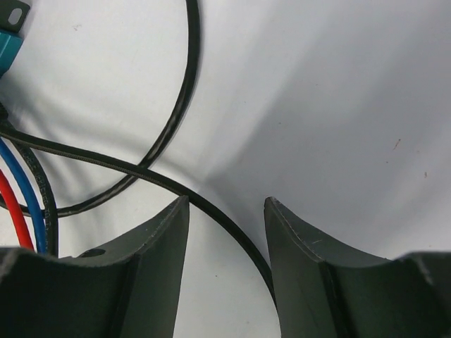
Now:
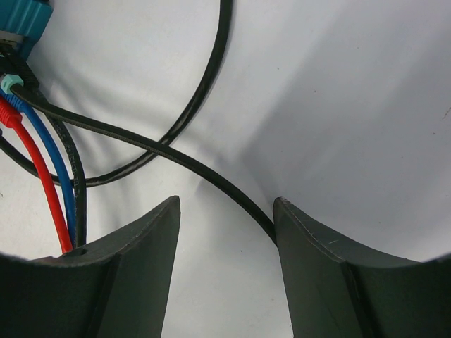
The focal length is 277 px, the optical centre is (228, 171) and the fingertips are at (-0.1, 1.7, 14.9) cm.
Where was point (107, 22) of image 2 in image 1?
[78, 54]
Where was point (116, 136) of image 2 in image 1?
[93, 161]
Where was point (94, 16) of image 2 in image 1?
[65, 47]
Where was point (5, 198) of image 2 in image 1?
out of view
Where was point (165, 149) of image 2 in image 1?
[145, 172]
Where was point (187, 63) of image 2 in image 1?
[158, 94]
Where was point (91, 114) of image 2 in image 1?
[62, 141]
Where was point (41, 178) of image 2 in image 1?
[9, 209]
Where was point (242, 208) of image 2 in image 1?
[222, 227]
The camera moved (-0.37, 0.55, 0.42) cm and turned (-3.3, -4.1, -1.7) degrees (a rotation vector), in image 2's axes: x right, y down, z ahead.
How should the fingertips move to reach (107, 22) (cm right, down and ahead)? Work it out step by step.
Same point in image 1: (78, 54)
Lens distortion: small
Corrected for the turn = (78, 54) rotated by (3.3, 4.1, 1.7) degrees = (103, 35)
Shift in y = 35 - 22 = 13 px
Pixels from centre = 35 - 171 = -136 px
Depth = (focal length × move down - pixels from centre × move ahead) / shift = (277 × 0.55 - (-136) × 0.42) / 13 = (152.35 - (-57.12)) / 13 = 209.47 / 13 = 16.1 cm
Right of the camera ≈ -7.2 cm
Down from the camera ≈ -8.8 cm
From the fingertips = (right, down, depth) - fingertips = (-7.2, -8.8, 16.1) - (-0.1, 1.7, 14.9) = (-7.1, -10.5, 1.2) cm
Is that point where the fingertips would close? no
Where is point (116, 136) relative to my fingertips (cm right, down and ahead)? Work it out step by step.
Same point in image 1: (93, 161)
Lens distortion: small
Corrected for the turn = (93, 161) rotated by (3.3, 4.1, 1.7) degrees = (117, 142)
Shift in y = 142 - 136 = 6 px, too small to triangulate
Depth by eye ≈ 15.7 cm
Right of the camera = (x - centre x) × depth / focal length = (116 - 228) × 15.7 / 277 = -6.3 cm
Down from the camera = (y - centre y) × depth / focal length = (136 - 171) × 15.7 / 277 = -2.0 cm
From the fingertips = (right, down, depth) - fingertips = (-6.3, -2.0, 15.7) - (-0.1, 1.7, 14.9) = (-6.2, -3.7, 0.8) cm
Is that point where the fingertips would close? no
